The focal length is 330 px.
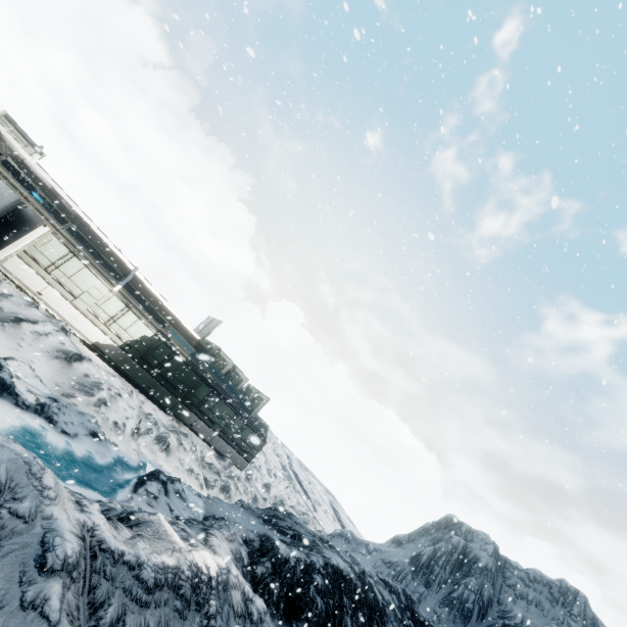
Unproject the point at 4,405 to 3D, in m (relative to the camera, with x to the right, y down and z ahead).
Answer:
(-7.98, 2.41, 8.32)

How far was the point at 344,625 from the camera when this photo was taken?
10794mm

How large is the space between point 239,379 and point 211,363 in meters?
3.60

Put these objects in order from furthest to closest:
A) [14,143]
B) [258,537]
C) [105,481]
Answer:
1. [14,143]
2. [258,537]
3. [105,481]

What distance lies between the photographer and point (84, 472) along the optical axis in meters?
9.42

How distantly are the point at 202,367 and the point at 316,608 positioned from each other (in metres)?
13.5

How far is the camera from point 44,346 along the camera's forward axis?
12.5m

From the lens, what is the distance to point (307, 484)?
154 feet

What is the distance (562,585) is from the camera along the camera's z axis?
26.1m

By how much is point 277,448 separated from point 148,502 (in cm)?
3844

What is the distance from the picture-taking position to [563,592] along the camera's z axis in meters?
25.6

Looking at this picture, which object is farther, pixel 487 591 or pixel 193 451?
pixel 487 591

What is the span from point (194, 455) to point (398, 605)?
1344 centimetres

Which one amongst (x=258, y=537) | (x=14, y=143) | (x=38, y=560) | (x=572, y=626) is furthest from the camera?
(x=572, y=626)

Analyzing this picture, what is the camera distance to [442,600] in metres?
24.1

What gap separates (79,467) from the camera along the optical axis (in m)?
9.37

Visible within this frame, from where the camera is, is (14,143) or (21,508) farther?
(14,143)

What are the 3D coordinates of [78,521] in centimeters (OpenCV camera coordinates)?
(-329, 291, 449)

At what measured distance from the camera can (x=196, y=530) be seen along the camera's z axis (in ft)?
29.9

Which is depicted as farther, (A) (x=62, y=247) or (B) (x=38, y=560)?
(A) (x=62, y=247)

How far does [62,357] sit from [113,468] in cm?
509

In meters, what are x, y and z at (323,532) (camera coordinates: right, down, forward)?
(0.94, 21.92, 32.28)

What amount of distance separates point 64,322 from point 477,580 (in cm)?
3318
